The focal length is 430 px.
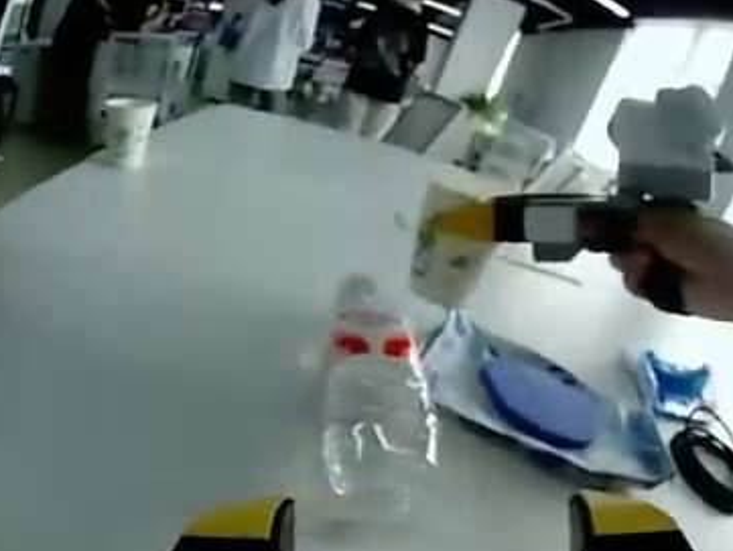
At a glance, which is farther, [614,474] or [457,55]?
[457,55]

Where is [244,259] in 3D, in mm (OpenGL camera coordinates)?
(-108, 16, -373)

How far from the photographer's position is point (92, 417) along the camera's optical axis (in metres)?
0.19

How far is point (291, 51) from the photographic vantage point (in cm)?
204.0

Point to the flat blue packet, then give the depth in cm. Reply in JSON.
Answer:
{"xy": [551, 407], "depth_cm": 28.7}

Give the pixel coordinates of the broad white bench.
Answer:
[35, 366]

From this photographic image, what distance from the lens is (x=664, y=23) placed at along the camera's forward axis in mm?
2909

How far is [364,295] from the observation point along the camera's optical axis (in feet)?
0.99

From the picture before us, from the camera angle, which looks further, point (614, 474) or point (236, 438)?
point (614, 474)

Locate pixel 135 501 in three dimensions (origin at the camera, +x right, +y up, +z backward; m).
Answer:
(-0.110, -0.098, -0.156)

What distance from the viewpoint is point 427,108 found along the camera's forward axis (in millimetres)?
1685

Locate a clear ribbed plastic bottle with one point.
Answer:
[374,417]

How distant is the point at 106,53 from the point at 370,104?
1.75 meters

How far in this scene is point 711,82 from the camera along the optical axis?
2343 mm

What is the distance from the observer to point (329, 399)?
0.21 m

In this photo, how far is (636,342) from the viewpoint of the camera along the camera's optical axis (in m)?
0.48

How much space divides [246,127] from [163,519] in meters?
0.83

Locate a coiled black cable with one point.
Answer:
(717,464)

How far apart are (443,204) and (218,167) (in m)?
0.41

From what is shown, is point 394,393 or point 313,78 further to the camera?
point 313,78

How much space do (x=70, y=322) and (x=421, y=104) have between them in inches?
68.24
